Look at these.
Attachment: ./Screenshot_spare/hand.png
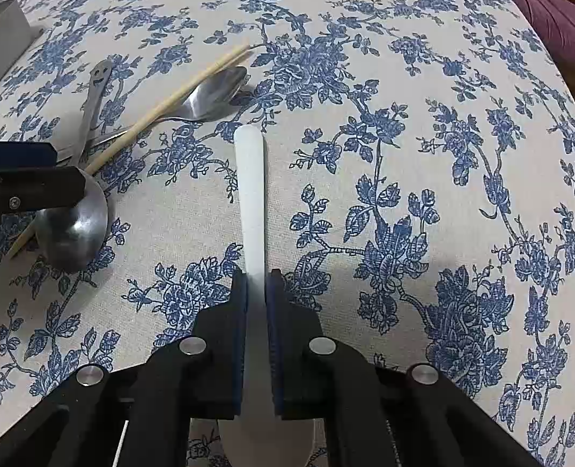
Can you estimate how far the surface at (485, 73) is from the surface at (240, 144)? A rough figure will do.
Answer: About 20 cm.
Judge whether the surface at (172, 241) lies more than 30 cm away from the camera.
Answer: No.
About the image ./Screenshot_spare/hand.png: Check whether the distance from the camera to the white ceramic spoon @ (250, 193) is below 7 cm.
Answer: No.
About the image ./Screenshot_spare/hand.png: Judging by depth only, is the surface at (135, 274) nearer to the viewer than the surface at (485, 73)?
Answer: Yes.
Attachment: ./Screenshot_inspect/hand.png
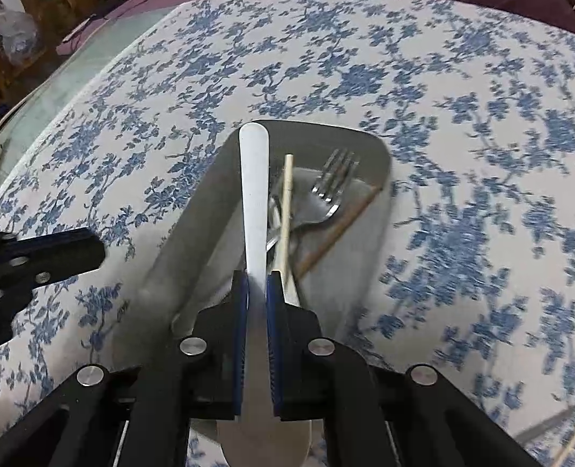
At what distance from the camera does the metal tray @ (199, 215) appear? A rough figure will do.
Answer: About 23 cm.
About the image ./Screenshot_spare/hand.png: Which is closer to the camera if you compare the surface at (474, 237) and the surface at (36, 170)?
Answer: The surface at (36, 170).
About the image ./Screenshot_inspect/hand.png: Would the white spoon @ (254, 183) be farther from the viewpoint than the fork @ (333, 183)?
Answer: No.
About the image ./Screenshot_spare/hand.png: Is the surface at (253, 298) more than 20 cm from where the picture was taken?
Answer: No.
